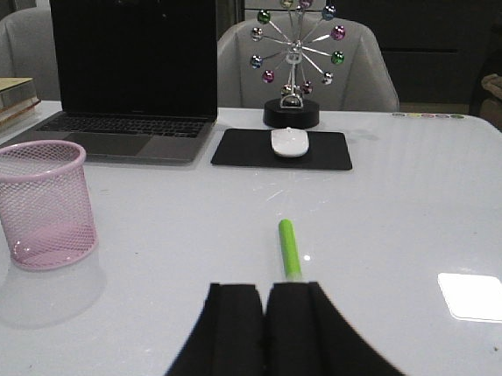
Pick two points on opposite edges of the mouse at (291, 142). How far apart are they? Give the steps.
True size ≈ 5.6 cm
Opposite edges: (272, 142), (308, 142)
Size in pixels = 308 − 272 = 36 px
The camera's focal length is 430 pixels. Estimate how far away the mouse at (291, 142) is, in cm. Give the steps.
Depth = focal length × true size / size in pixels = 430 × 5.6 / 36 = 66.9 cm
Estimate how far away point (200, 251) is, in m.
0.439
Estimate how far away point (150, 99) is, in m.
0.808
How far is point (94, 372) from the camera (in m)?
0.308
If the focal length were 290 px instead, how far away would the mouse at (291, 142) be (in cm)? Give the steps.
Depth = focal length × true size / size in pixels = 290 × 5.6 / 36 = 45.1 cm
